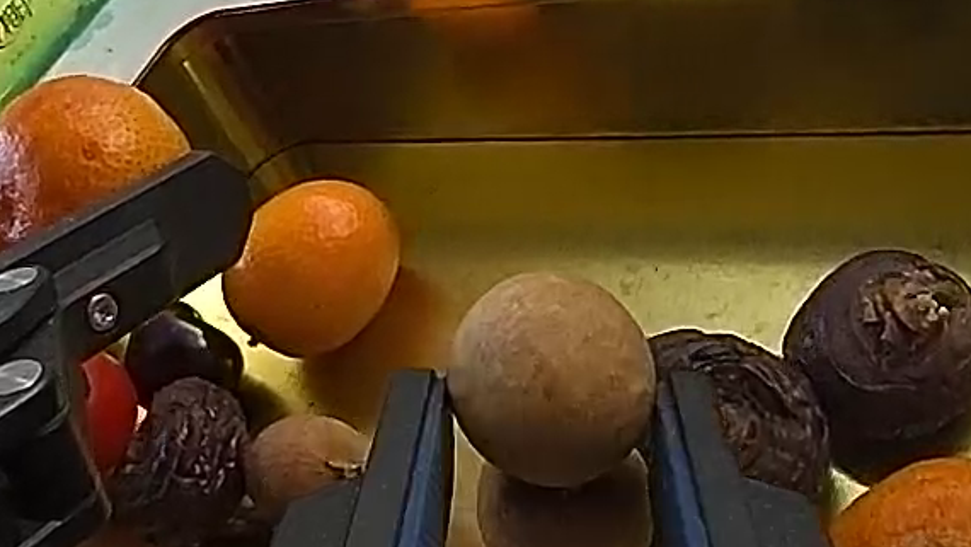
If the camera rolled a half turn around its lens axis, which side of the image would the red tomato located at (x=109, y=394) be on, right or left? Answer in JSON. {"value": "right"}
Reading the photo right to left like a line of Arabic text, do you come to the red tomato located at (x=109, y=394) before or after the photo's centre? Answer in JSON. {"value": "after"}
